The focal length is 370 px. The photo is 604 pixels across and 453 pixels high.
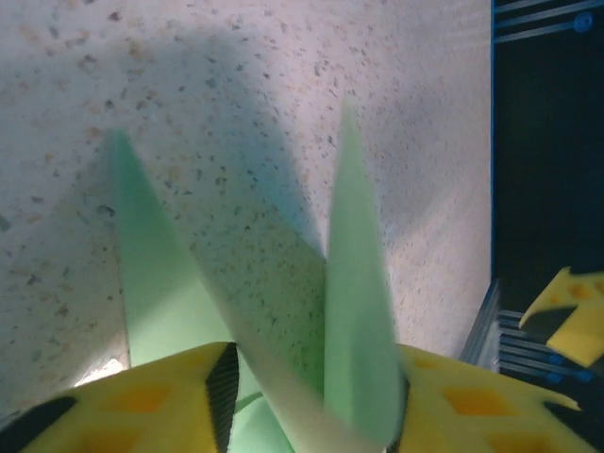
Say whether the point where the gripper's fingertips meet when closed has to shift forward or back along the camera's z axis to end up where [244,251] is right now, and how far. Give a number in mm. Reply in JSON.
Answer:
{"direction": "forward", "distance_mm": 43}

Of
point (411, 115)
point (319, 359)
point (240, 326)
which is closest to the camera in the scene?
point (240, 326)

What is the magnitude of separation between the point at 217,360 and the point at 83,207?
51mm

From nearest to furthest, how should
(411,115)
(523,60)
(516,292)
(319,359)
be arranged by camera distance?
1. (319,359)
2. (411,115)
3. (523,60)
4. (516,292)

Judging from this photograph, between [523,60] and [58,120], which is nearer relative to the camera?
[58,120]

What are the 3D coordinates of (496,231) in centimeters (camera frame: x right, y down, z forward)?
(31.3, 0.9, 58.6)

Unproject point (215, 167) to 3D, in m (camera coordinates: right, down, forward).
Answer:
(-0.029, -0.019, 0.122)

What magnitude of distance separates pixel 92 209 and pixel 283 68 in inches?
3.63

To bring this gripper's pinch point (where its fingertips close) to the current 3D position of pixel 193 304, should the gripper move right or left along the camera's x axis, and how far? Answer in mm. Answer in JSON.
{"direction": "left", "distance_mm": 36}

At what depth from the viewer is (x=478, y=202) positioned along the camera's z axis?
457mm

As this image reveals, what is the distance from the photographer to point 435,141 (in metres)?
0.305

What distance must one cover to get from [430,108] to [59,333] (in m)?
0.283

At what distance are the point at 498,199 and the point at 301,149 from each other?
0.513m

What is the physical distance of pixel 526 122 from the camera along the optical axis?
20.29 inches

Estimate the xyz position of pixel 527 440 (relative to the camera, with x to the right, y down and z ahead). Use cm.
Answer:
(3.4, 3.3, 5.5)

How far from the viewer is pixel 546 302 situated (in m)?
0.180

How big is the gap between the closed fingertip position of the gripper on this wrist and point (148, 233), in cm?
5.6

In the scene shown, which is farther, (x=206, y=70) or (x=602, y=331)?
(x=602, y=331)

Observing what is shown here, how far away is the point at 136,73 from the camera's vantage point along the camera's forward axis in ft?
0.323

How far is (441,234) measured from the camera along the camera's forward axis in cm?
33.6

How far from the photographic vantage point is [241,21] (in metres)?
0.127

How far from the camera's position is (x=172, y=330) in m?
0.113

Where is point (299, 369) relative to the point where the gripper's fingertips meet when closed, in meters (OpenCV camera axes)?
(-0.002, 0.032, 0.076)

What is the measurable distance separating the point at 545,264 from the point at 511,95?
26.0 centimetres

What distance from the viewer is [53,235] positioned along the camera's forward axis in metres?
0.085

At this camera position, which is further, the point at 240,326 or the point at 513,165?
the point at 513,165

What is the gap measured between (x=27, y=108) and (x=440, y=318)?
1.157 ft
